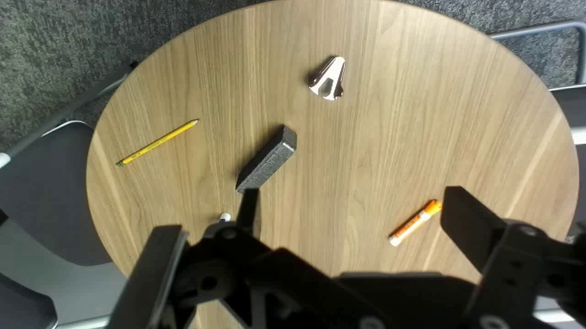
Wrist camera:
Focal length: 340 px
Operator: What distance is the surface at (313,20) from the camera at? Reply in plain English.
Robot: In camera coordinates, the surface at (313,20) has a depth of 440 mm.
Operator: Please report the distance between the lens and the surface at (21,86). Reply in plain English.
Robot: Measured from the camera, the surface at (21,86) is 1198 mm away.
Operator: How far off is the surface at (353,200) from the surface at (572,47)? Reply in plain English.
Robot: The real-world distance between the surface at (572,47) and the surface at (353,200) is approximately 1090 mm.
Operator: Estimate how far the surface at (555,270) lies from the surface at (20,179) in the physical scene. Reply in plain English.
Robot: The surface at (20,179) and the surface at (555,270) are 1128 mm apart.
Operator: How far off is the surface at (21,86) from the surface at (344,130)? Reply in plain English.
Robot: distance from the surface at (344,130) to the surface at (21,86) is roughly 1266 mm
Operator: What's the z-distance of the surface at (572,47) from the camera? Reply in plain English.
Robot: The surface at (572,47) appears at a camera distance of 1136 mm.
